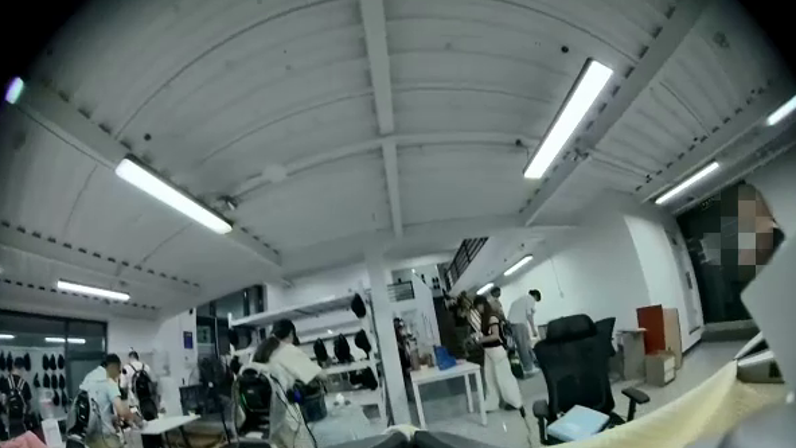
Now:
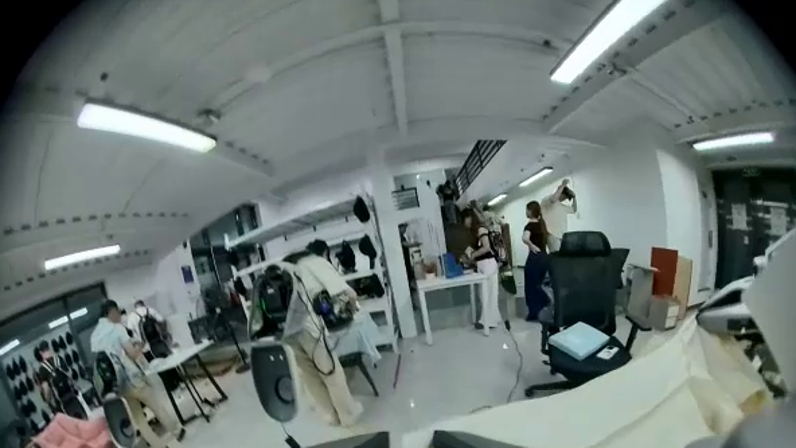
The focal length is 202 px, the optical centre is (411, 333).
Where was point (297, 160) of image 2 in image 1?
[304, 253]
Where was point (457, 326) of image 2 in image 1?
[455, 416]
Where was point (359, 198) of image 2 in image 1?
[357, 295]
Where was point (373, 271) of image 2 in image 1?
[367, 363]
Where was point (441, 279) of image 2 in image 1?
[435, 370]
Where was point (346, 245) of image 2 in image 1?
[342, 338]
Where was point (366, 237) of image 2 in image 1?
[362, 331]
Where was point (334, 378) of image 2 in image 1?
out of view
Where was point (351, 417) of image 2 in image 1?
out of view
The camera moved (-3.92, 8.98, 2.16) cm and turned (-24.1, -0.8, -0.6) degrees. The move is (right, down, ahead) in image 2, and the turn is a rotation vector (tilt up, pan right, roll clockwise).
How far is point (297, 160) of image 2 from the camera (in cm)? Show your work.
Same point in image 1: (304, 253)
Lens distortion: too large to triangulate
Depth by eye ≈ 208.9 cm
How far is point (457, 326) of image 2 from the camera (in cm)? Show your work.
Same point in image 1: (455, 416)
Lens distortion: small
Corrected for the turn = (455, 416) rotated by (24.1, 0.8, 0.6) degrees = (454, 327)
Shift in x = 454 − 457 = -3 px, too small to triangulate
Depth by eye ≈ 297.5 cm
